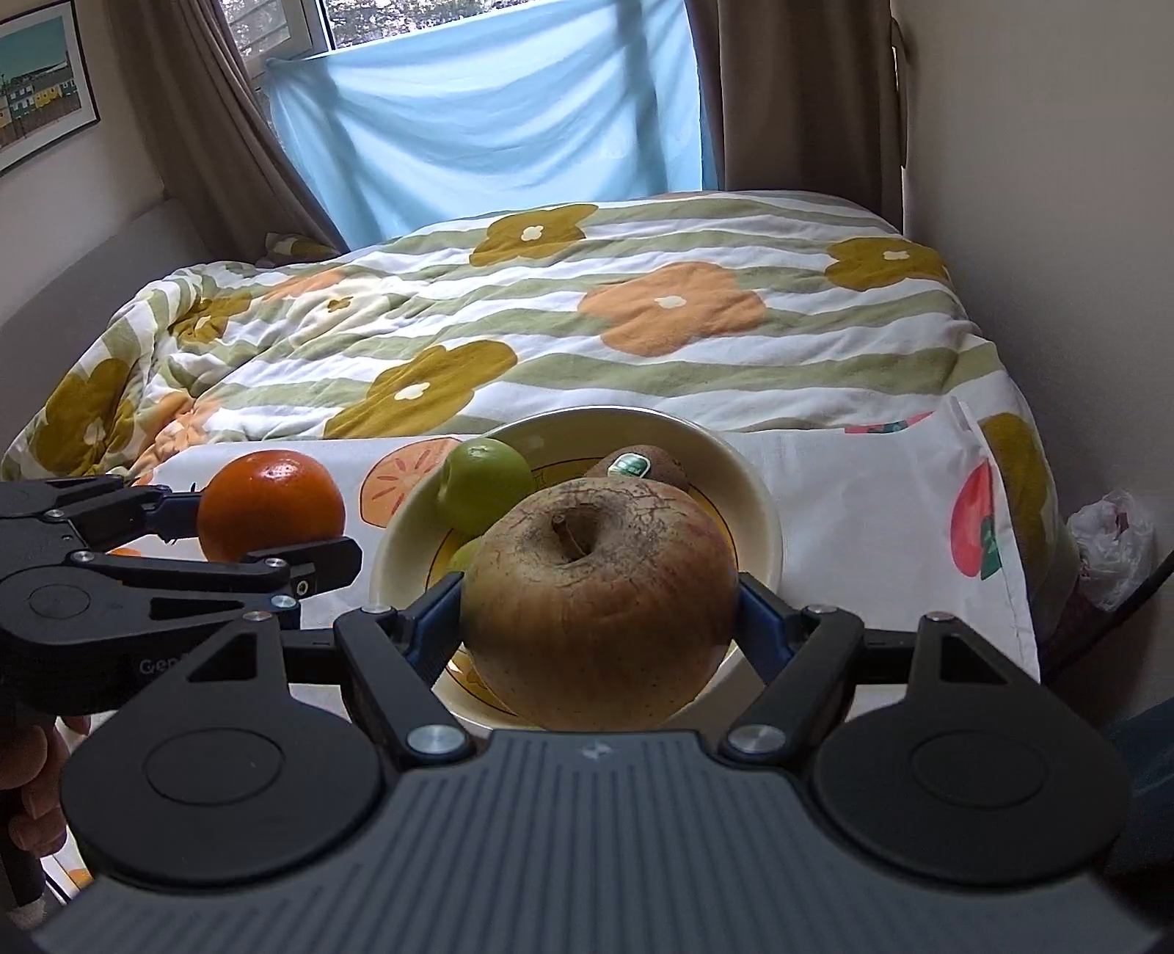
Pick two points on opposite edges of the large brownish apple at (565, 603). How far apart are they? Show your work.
True size ≈ 6.0 cm
Edges: (461, 603), (736, 603)
Size in pixels = 736 - 461 = 275 px
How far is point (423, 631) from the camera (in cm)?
10.3
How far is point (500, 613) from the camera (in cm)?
10.8
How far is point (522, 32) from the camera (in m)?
1.145
